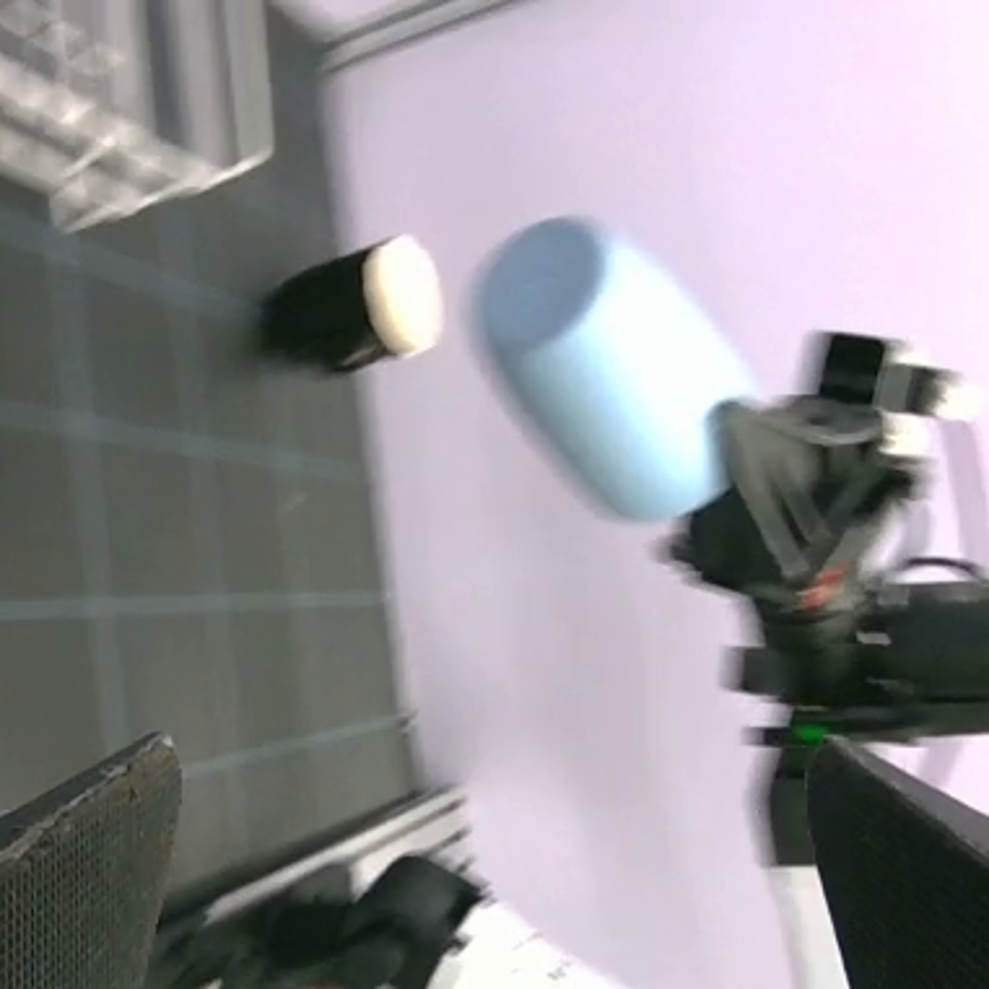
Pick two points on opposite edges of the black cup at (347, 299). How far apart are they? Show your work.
True size ≈ 7.9 cm
Edges: (335, 261), (368, 362)
Size in pixels = √((368 - 335)² + (362 - 261)²) = 106 px
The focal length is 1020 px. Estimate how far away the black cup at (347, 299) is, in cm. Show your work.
Depth = focal length · true size / size in pixels = 1020 · 7.9 / 106 = 76.0 cm
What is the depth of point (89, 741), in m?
0.59
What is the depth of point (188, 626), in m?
0.68
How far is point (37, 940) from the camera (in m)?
0.10
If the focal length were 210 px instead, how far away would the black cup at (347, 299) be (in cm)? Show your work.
Depth = focal length · true size / size in pixels = 210 · 7.9 / 106 = 15.7 cm
